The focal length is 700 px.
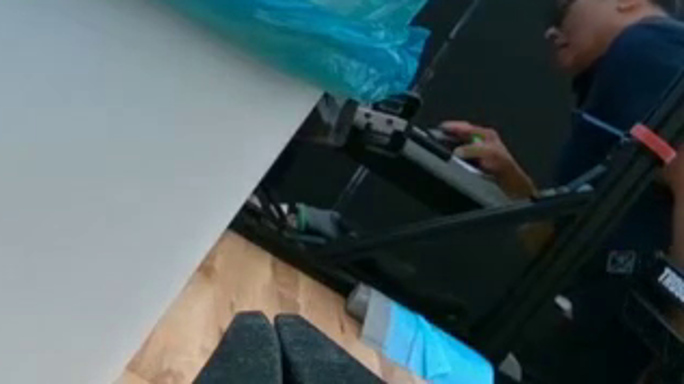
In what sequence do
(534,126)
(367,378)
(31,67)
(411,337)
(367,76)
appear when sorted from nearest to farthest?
(367,378)
(31,67)
(367,76)
(411,337)
(534,126)

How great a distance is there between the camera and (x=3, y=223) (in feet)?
0.79

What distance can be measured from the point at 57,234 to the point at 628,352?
2.715 ft

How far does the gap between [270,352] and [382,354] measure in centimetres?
65.4

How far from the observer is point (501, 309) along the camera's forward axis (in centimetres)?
85.8

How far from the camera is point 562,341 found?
3.008ft

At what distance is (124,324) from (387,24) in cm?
15.3

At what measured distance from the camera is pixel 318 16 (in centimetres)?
23.0

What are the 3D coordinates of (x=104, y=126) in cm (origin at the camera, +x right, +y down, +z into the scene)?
(-8.3, -2.3, 23.7)

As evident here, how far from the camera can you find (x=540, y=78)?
2567mm

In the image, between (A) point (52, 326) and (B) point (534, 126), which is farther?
(B) point (534, 126)

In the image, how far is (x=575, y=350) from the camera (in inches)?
36.15

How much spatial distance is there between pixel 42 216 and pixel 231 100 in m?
0.08

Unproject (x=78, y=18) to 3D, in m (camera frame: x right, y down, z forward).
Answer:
(-0.086, -0.057, 0.219)

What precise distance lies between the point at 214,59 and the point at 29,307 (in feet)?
0.40

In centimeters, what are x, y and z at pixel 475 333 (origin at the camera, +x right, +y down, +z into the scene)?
(15.6, 17.1, 87.3)

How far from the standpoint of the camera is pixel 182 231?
0.26m

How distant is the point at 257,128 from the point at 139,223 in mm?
57

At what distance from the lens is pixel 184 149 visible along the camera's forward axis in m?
0.25

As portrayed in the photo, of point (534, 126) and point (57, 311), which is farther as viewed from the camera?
point (534, 126)

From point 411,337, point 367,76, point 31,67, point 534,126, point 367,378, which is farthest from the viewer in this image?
point 534,126

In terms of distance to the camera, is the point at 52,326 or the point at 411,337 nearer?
the point at 52,326

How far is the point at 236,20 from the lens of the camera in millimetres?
226
